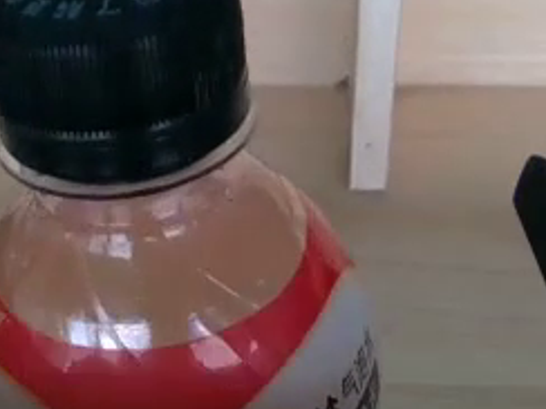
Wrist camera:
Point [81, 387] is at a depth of 8 centimetres.
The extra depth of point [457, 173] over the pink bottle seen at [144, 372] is 31 centimetres.
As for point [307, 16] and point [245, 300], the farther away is point [307, 16].
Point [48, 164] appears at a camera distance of 7 centimetres.
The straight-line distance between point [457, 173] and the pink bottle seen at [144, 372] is 33 centimetres.
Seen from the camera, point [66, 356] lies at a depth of 8 centimetres.
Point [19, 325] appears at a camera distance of 8 centimetres.
